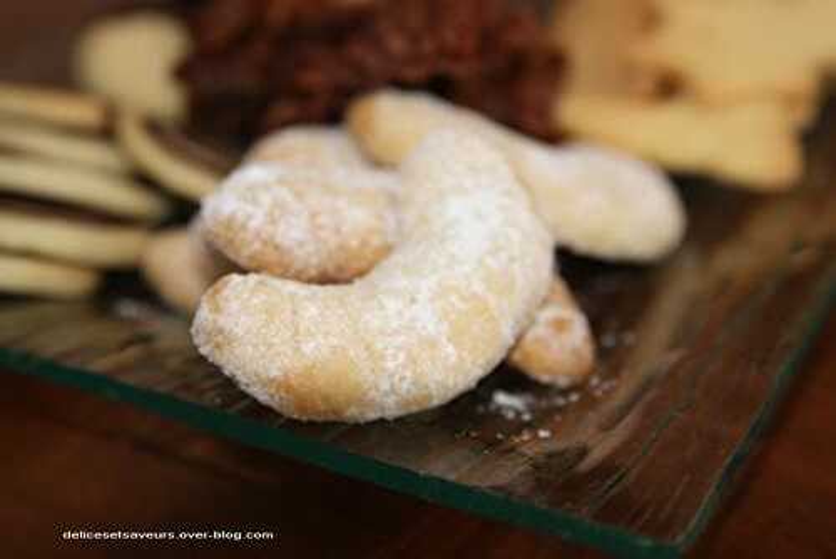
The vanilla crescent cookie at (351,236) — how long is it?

Around 6.6 cm.

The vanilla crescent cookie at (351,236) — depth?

Around 27.0 cm.

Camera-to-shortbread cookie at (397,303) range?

Around 24.9 cm.

